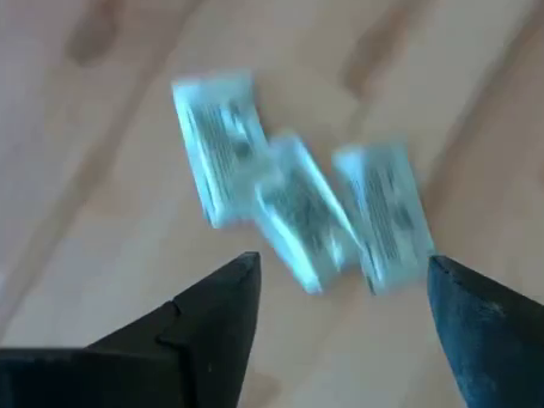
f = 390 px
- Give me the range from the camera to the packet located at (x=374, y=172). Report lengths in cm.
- Maybe 17.3 centimetres.
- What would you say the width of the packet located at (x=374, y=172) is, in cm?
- It's about 3.2 centimetres across.
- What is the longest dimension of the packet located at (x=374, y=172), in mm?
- Somewhere around 64 millimetres.
